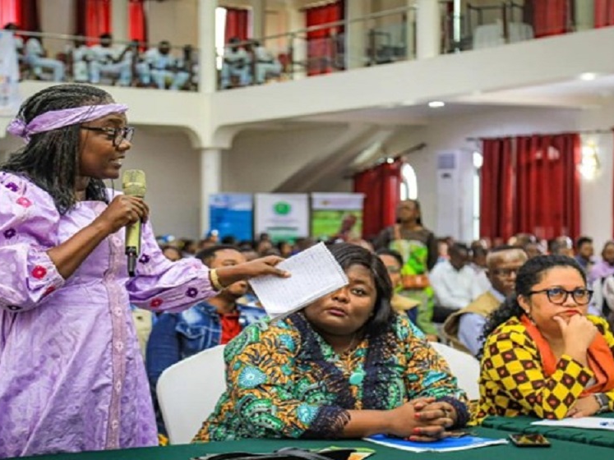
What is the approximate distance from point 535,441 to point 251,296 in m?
3.37

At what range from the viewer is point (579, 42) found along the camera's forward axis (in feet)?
38.7

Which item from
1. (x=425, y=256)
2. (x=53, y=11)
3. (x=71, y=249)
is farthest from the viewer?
(x=53, y=11)

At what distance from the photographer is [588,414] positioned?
357cm

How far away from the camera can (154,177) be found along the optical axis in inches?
788

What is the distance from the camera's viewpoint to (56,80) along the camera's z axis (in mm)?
15844

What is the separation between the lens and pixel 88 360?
9.13 ft

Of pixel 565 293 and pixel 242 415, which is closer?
pixel 242 415

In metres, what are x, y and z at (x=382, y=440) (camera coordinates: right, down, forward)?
(0.17, 0.48, 2.96)

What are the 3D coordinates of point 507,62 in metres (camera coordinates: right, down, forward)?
(1.93, -1.61, 12.51)

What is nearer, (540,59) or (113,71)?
(540,59)

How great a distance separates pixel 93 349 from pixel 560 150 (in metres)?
13.8

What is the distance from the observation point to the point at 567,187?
16063 millimetres

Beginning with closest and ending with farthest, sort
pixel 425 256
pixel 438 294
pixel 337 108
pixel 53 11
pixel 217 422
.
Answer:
pixel 217 422 < pixel 425 256 < pixel 438 294 < pixel 337 108 < pixel 53 11

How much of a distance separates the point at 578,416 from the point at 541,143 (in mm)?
13090

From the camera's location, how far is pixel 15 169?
2.83 metres

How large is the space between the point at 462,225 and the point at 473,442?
1492cm

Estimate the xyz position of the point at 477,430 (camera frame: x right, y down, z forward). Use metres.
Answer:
(0.41, 0.49, 3.16)

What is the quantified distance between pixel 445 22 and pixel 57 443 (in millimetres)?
11322

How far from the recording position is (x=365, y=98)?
14.4 meters

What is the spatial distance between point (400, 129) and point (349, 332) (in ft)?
51.7

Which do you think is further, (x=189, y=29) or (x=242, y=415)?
(x=189, y=29)

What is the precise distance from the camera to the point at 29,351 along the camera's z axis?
2737mm
